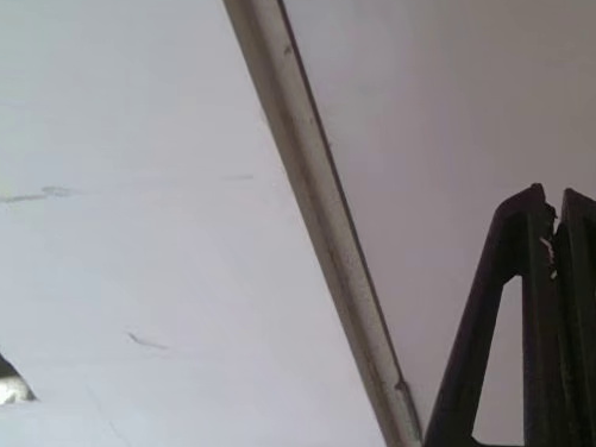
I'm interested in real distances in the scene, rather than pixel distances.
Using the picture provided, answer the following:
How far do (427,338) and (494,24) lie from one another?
0.369m

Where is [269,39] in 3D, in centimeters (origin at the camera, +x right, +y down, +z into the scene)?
(-2.0, -14.9, 65.6)

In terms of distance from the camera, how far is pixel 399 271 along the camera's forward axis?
0.783m

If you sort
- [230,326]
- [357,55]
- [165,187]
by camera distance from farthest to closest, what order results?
[230,326] > [165,187] > [357,55]

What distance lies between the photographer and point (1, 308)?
0.883 meters

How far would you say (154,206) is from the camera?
0.751m

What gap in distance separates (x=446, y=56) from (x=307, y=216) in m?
0.202

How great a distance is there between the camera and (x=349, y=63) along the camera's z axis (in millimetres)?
652

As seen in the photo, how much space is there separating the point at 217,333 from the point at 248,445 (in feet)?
0.645

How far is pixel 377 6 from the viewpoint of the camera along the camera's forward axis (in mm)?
614

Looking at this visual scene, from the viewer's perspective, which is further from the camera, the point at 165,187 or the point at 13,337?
the point at 13,337

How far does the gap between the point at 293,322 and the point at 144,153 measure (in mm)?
226

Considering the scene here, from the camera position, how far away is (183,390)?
91.8 centimetres

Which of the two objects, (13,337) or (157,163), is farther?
(13,337)

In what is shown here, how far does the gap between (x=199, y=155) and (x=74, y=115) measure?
103 mm

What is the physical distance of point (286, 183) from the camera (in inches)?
27.63

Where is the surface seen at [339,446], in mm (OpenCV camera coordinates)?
(51, 267, 935)

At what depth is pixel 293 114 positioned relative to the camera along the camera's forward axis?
695 millimetres

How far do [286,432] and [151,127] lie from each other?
0.418 m

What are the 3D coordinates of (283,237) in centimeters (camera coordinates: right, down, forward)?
(-1.0, 1.2, 74.3)

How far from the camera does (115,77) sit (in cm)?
67.2

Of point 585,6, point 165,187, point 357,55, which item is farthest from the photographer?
point 165,187
